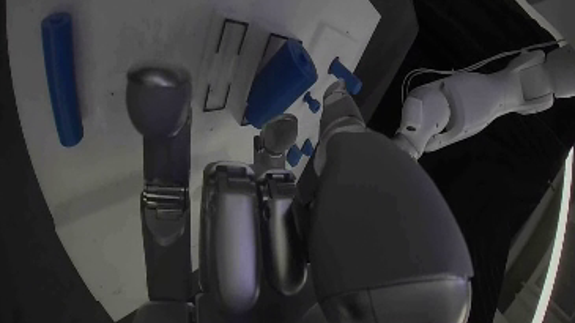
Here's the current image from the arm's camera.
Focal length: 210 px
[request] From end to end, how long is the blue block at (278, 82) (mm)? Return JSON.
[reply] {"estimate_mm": 63}
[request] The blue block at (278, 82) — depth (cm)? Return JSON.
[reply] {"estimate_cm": 15.3}
